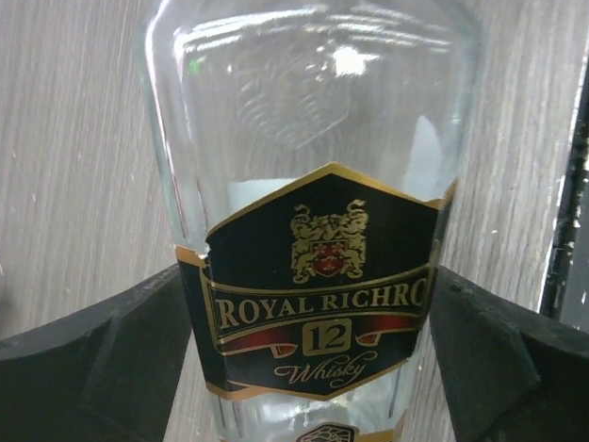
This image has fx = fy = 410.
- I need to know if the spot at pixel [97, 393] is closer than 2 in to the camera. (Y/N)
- N
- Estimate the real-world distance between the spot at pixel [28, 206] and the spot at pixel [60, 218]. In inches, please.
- Roughly 1.4 in
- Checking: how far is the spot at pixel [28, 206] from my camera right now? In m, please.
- Roughly 0.319 m
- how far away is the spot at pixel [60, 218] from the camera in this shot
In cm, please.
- Roughly 30.5 cm
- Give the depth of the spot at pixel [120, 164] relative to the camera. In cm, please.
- Roughly 28.5 cm
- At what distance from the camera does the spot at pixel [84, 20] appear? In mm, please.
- Roughly 306 mm
